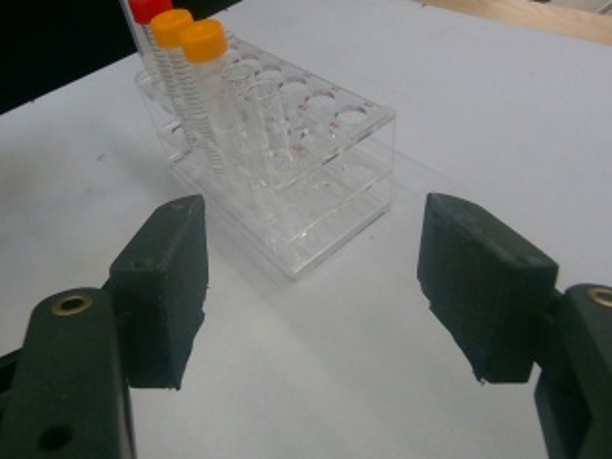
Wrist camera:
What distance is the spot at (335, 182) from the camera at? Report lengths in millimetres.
265 mm.
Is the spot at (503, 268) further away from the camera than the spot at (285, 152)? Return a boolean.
False
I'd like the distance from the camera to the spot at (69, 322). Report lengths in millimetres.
64 mm.
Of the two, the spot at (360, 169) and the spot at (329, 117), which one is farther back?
The spot at (360, 169).
